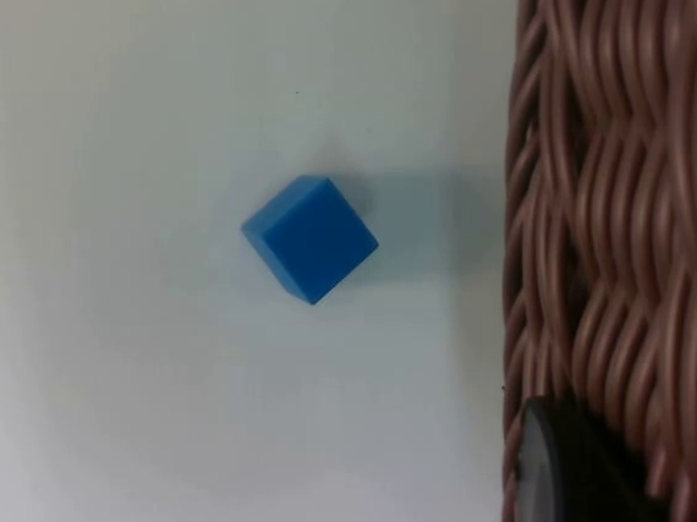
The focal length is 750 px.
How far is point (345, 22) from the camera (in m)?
0.267
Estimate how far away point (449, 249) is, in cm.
28.6
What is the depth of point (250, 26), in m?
0.256
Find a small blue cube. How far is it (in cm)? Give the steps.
Location: (308, 240)
Edges: (275, 197), (344, 276)
Size in pixels = sqrt((344 - 275)^2 + (276 - 197)^2) = 105 px
Real size: about 3.7 cm
Depth = focal length * real size / size in pixels = 750 * 3.7 / 105 = 26.4 cm
